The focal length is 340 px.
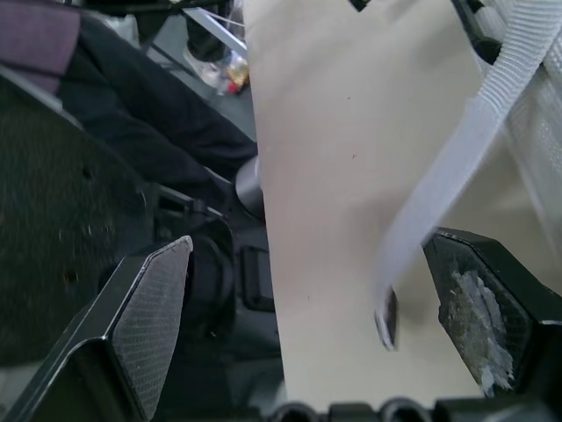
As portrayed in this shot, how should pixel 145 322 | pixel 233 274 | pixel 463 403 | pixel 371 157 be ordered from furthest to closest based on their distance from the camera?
pixel 233 274
pixel 371 157
pixel 145 322
pixel 463 403

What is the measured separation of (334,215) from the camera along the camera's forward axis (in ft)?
0.568

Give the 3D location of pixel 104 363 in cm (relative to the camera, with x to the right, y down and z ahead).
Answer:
(-3.2, 2.7, 6.1)

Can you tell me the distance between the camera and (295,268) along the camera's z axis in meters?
0.178

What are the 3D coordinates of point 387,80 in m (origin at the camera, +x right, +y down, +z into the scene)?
(0.055, -0.068, 0.179)

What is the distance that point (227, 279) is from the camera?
33.3cm

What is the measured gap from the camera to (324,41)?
8.61 inches

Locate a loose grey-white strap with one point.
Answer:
[457, 166]

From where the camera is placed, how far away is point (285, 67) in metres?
0.235

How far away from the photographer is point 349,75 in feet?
0.646

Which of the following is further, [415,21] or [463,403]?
[415,21]

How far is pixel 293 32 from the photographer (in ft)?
0.788

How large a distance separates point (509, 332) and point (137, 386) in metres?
0.073

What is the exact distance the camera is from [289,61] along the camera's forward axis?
9.23 inches

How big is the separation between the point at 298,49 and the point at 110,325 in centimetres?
21.9

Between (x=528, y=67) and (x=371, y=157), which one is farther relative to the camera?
(x=371, y=157)

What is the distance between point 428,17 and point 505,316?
0.164 meters

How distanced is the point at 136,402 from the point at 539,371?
0.076m
